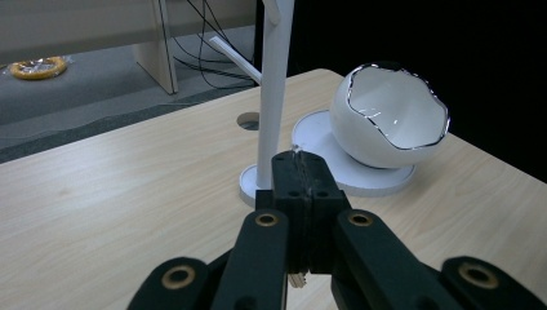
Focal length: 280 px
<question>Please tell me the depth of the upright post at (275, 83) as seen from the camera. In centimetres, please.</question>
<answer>The depth is 21.5 centimetres.</answer>
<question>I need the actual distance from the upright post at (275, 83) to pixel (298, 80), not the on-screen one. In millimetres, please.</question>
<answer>About 323 millimetres apart.</answer>
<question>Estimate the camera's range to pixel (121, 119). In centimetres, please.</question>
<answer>About 137.2 centimetres.</answer>
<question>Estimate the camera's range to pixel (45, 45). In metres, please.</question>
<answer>Close to 1.068 metres.</answer>
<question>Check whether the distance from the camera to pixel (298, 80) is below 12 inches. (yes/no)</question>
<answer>No</answer>
